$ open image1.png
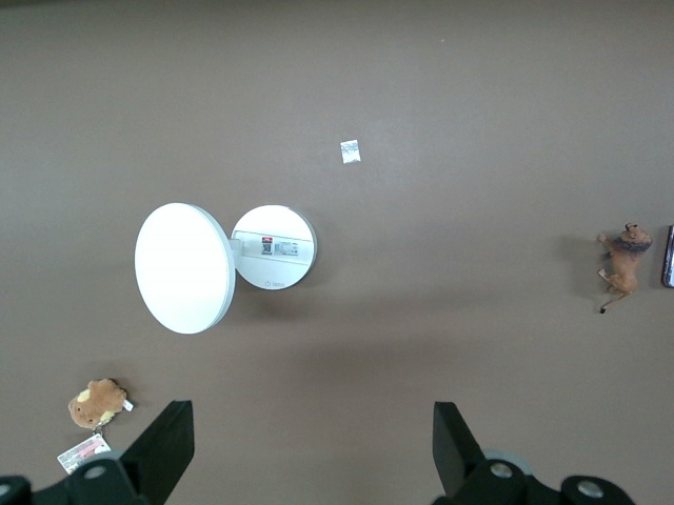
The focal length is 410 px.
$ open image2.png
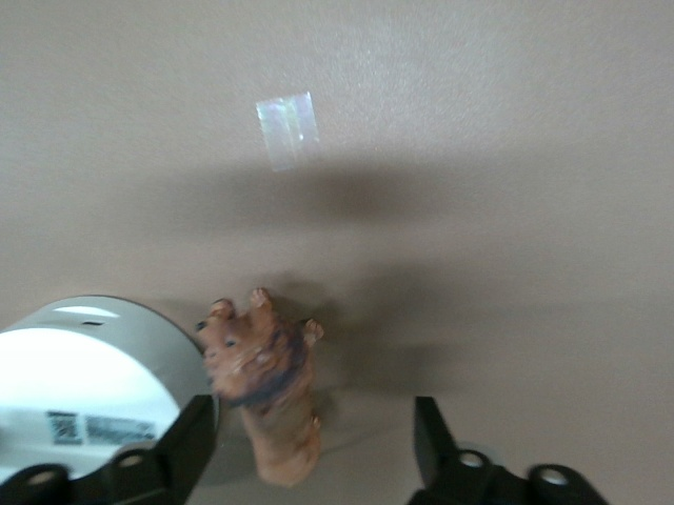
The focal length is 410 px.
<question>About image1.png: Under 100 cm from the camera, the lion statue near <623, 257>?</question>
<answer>yep</answer>
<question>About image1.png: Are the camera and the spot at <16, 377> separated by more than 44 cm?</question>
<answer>yep</answer>
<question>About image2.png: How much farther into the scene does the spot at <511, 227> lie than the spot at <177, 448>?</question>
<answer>7.0 cm</answer>
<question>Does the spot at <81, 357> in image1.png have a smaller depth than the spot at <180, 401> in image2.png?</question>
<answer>nope</answer>
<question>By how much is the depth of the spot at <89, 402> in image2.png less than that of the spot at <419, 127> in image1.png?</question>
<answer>37.9 cm</answer>
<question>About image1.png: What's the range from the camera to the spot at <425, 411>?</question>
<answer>61.2 cm</answer>
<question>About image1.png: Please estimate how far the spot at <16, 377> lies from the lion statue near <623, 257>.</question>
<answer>91.6 cm</answer>
